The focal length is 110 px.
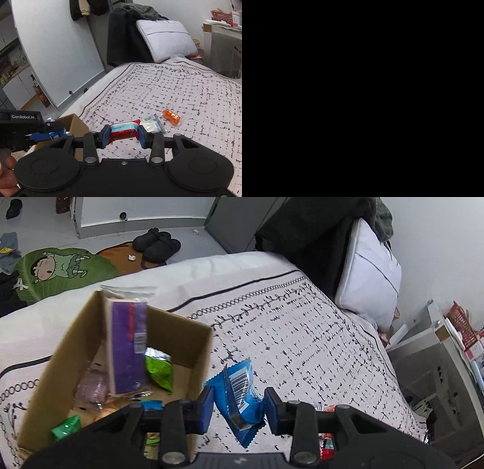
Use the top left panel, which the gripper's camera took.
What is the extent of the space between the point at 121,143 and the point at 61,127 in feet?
0.589

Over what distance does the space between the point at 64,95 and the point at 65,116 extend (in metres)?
1.162

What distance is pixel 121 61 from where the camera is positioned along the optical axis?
2.084ft

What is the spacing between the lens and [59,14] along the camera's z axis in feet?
2.901

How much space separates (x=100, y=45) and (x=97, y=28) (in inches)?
10.15

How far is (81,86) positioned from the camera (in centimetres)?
145.0

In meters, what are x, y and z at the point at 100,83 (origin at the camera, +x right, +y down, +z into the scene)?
(-0.118, -0.081, 0.550)

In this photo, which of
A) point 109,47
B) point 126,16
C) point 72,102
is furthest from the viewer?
point 72,102

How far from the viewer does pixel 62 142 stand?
0.250ft

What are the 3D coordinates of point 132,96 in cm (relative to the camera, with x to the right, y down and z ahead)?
(3.2, -1.3, 41.2)

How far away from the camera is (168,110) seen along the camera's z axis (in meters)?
0.288

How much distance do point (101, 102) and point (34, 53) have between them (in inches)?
43.30

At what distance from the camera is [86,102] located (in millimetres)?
466

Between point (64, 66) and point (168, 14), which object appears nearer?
point (168, 14)

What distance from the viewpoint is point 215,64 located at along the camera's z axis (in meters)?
0.642

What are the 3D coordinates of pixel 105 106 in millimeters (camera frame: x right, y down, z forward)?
(-71, 25, 417)

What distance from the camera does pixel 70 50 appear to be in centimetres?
118.9

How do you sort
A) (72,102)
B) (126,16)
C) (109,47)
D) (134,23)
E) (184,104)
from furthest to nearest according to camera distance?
1. (72,102)
2. (109,47)
3. (134,23)
4. (126,16)
5. (184,104)

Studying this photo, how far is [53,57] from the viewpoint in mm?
1055

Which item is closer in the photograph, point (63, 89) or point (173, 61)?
point (173, 61)

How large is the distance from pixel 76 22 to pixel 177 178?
63.10 inches

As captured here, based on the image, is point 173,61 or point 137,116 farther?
point 173,61

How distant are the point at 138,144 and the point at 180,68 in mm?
364
